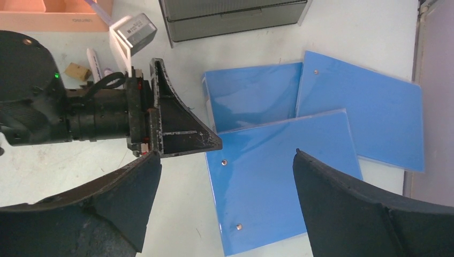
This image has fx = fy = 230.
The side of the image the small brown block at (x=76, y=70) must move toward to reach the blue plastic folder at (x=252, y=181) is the right.
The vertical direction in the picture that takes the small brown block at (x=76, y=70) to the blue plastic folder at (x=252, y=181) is down.
